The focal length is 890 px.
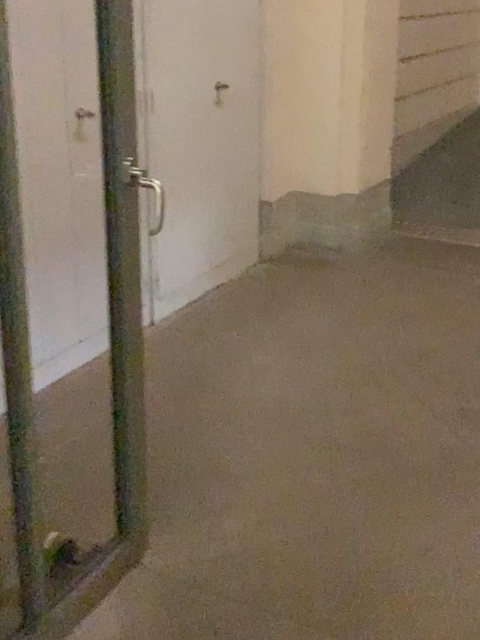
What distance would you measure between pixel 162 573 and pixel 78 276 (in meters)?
0.84

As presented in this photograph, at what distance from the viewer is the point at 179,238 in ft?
13.2

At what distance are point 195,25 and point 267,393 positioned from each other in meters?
1.65

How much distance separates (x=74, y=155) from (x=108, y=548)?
102 cm

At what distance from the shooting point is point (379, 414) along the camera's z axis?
318 centimetres

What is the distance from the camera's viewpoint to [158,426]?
3.09m

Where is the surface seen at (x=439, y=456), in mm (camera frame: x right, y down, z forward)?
(643, 439, 2910)

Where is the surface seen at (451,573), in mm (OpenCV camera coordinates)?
(550, 657, 2365)

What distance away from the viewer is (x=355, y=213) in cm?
488

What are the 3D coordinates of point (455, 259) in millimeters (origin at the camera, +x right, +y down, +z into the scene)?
(1173, -326, 4811)

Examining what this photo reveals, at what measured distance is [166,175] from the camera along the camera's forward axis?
380cm

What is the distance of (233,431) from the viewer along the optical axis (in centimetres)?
307

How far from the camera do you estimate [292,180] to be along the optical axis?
4.87 metres

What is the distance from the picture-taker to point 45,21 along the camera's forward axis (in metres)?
1.76

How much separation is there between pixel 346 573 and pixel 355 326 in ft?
5.57

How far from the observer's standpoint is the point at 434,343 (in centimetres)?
377
